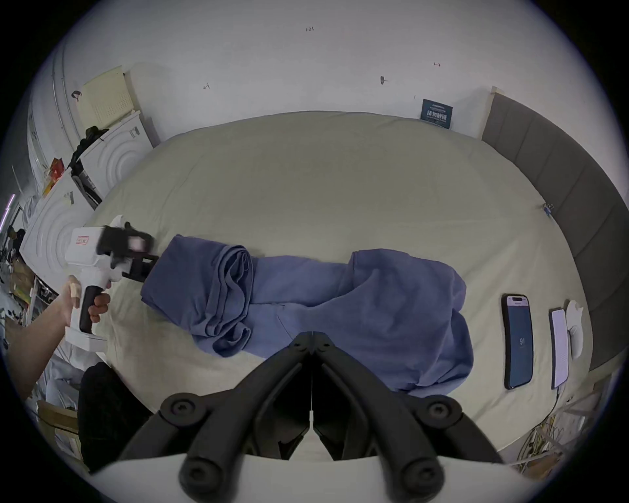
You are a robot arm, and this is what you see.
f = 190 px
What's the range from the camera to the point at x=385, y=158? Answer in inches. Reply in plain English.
The depth is 15.5 inches.
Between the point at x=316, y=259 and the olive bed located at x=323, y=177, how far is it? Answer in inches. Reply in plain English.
~7.6 inches
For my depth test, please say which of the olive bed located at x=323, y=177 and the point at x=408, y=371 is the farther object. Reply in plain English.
The olive bed located at x=323, y=177 is more distant.
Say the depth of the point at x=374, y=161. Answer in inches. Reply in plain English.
The camera is 15.2 inches from the point at x=374, y=161.
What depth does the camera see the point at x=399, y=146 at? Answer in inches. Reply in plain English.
Looks like 17.3 inches.
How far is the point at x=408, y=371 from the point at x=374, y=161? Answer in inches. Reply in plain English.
I'd say 16.1 inches.
